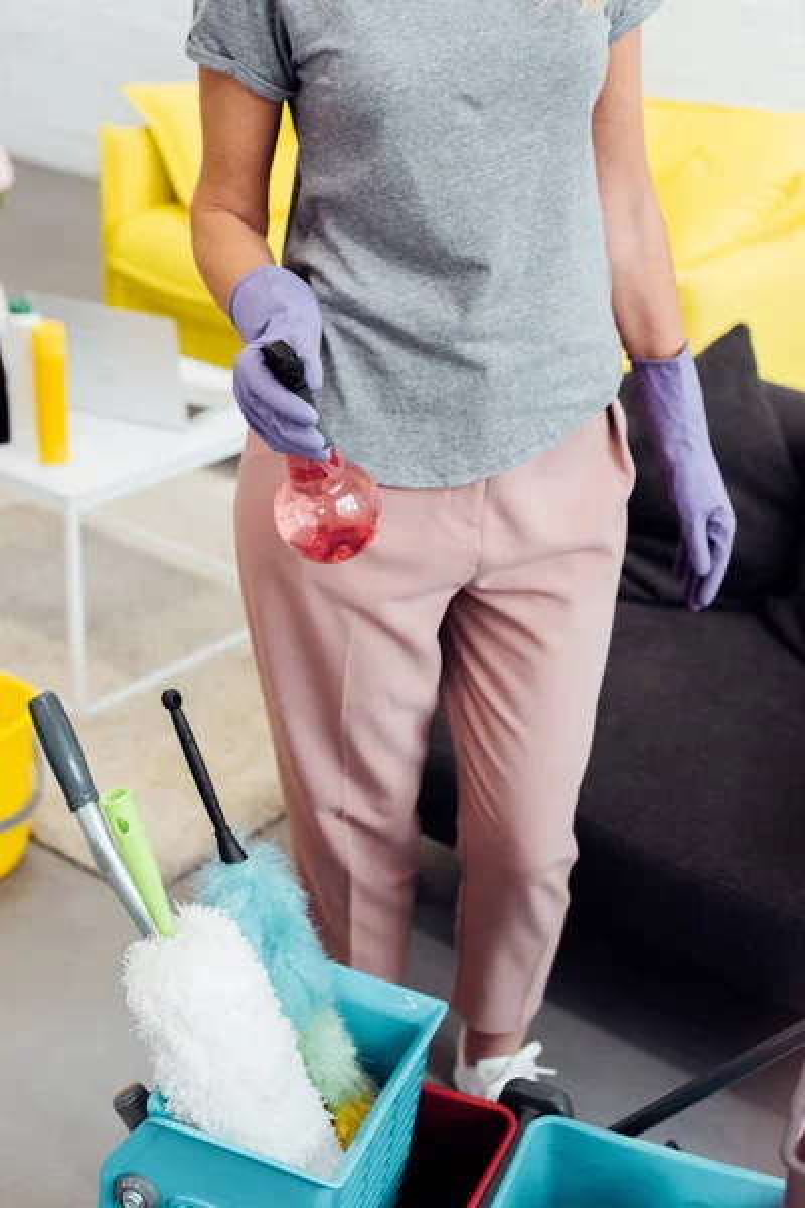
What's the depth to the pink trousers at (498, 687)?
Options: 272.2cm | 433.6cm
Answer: 272.2cm
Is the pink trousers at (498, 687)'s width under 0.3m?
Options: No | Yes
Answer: No
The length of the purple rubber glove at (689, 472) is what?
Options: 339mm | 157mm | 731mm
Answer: 339mm
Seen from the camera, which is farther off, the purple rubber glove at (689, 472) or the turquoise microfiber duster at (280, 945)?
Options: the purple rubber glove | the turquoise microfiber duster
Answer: the purple rubber glove
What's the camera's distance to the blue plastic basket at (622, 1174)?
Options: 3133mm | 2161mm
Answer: 2161mm
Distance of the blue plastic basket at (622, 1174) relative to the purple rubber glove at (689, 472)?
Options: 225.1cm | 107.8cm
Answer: 107.8cm
